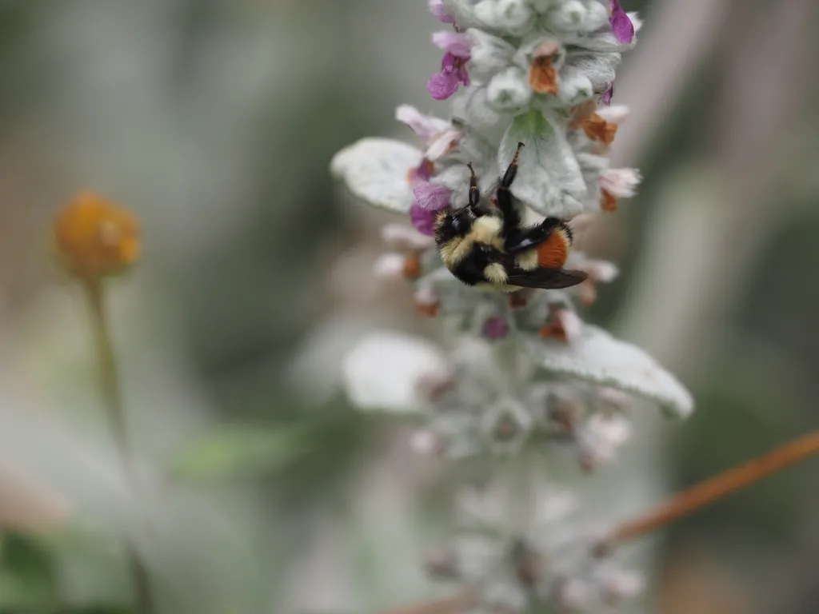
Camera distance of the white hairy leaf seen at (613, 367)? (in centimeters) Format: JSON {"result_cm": 12.9}
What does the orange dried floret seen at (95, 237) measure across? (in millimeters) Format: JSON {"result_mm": 9}
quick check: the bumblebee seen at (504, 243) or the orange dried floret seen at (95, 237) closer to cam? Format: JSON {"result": "bumblebee"}
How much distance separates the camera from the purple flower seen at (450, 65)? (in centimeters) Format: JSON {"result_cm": 12.3}
